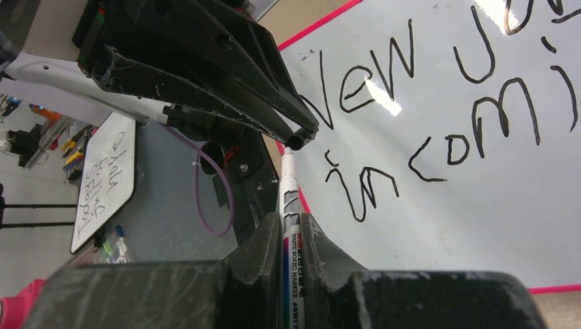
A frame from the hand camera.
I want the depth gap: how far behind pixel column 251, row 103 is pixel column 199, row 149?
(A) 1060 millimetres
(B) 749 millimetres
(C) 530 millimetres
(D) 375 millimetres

D

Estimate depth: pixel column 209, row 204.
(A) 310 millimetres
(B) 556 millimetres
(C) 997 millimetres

B

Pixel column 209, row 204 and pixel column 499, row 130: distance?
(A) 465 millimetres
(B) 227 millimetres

A

